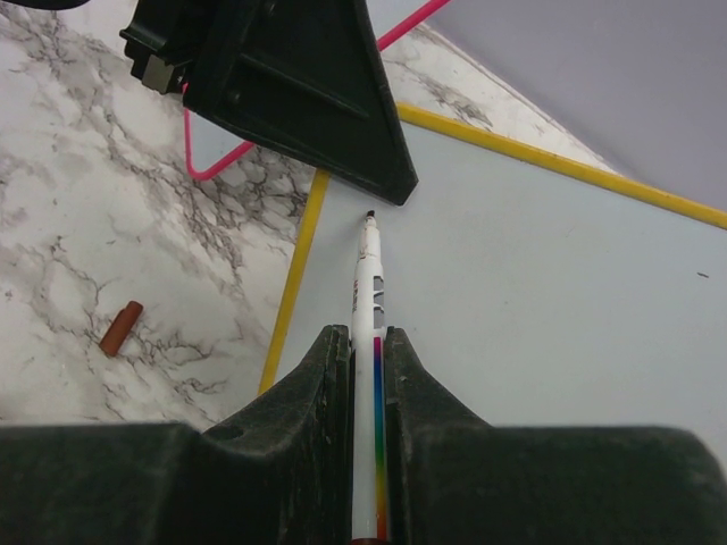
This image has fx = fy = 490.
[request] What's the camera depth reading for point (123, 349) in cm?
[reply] 35.7 cm
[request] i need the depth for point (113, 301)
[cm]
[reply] 37.1 cm
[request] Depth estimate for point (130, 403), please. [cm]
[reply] 34.2 cm
